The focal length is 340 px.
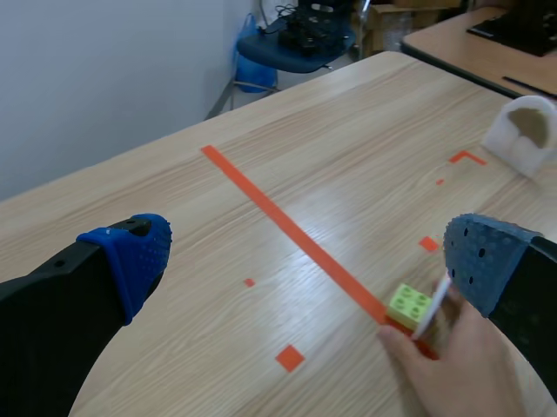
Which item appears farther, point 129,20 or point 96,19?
point 129,20

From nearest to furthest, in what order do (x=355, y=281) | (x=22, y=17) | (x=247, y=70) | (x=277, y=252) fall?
1. (x=355, y=281)
2. (x=277, y=252)
3. (x=22, y=17)
4. (x=247, y=70)

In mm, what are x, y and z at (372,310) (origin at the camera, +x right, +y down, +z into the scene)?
(94, 99, 354)

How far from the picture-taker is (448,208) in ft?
1.49

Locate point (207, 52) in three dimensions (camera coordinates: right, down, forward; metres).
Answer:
(-0.343, -0.755, 1.577)

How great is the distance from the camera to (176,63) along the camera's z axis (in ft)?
4.41

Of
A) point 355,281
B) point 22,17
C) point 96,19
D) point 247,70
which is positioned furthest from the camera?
point 247,70

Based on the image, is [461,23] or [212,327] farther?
[461,23]

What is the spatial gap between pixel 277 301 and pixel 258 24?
1.98 metres

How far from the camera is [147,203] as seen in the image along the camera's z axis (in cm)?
44.9

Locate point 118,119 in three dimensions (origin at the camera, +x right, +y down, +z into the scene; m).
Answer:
(-0.525, -0.309, 1.098)

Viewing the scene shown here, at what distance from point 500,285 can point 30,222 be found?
1.633 ft

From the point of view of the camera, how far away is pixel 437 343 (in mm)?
331

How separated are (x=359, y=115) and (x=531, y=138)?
25.6 cm

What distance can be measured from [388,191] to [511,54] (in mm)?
618

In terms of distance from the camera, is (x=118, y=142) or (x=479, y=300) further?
(x=118, y=142)

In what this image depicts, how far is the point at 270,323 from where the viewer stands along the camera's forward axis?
342 millimetres

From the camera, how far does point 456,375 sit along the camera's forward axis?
277 millimetres

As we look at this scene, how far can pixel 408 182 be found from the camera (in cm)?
48.5

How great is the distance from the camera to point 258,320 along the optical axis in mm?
344

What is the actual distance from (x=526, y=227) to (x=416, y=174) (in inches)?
6.06

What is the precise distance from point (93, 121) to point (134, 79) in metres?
0.23

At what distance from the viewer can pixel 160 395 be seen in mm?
297
